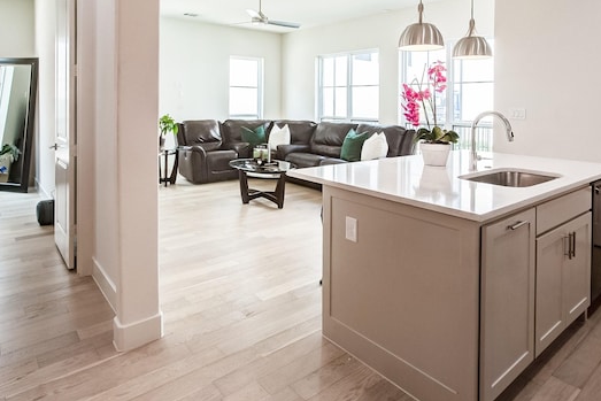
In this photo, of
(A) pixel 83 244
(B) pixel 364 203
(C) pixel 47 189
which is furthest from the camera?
(C) pixel 47 189

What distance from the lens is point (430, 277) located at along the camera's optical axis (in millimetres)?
1805

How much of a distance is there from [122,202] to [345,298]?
1.21 meters

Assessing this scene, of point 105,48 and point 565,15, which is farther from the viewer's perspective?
point 565,15

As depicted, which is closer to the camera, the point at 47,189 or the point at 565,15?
the point at 565,15

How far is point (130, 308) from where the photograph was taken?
235cm

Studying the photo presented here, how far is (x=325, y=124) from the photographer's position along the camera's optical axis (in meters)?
7.88

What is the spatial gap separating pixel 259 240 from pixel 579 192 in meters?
2.70

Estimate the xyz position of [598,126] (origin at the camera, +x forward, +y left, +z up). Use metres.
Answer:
(3.74, -2.55, 0.63)

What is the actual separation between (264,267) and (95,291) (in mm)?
1195

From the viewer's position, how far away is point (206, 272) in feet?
11.2

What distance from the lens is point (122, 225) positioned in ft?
7.42

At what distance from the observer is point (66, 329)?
2.55 meters

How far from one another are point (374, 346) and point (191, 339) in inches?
38.7

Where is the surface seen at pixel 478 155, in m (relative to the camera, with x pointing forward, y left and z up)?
(3.18, -1.29, 0.32)

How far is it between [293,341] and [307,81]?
725cm

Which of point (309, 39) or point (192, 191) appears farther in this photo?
point (309, 39)

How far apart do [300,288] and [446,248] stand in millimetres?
1549

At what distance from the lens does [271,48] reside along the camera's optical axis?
9323 mm

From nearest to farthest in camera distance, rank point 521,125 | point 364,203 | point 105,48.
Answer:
point 364,203
point 105,48
point 521,125

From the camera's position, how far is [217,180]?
743cm

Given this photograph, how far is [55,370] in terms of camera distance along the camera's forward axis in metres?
2.15

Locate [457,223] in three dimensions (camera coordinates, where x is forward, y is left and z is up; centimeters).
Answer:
(167, -59, -9)
